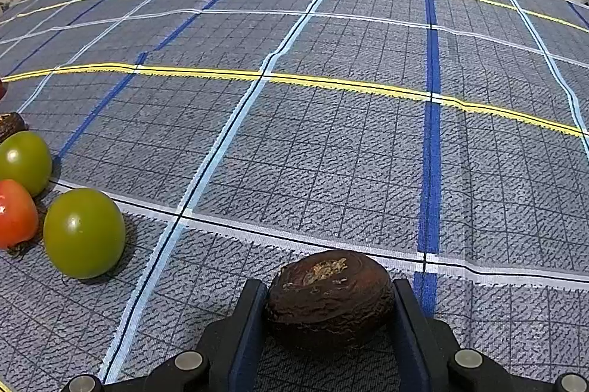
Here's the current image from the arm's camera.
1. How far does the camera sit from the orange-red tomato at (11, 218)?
12.5 cm
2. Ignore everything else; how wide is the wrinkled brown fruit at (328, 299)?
3.8 cm
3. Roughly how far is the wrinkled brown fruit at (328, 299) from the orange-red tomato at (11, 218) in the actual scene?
15.1 cm
